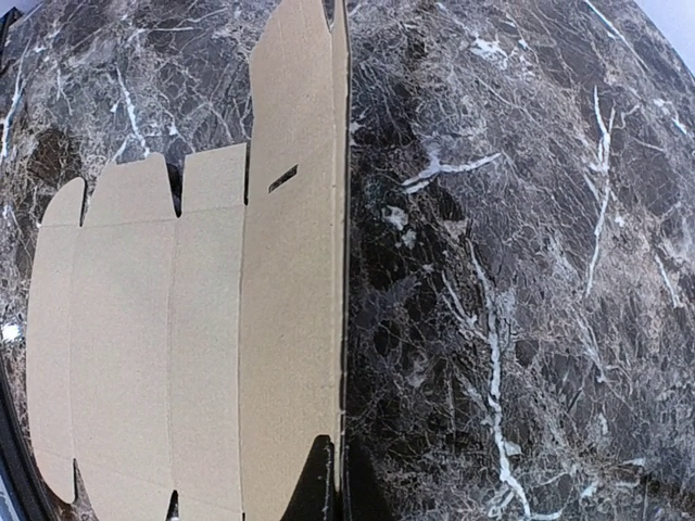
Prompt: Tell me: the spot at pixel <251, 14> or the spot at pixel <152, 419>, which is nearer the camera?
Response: spot at pixel <152, 419>

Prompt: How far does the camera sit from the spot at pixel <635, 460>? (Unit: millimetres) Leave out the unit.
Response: 174

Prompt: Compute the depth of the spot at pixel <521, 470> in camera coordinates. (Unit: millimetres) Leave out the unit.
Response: 182

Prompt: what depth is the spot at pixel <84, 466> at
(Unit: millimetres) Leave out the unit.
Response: 194

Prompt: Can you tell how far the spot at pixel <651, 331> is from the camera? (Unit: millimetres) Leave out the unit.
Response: 190

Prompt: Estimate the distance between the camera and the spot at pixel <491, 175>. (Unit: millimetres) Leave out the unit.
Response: 217

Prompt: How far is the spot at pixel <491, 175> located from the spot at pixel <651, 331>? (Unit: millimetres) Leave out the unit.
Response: 159

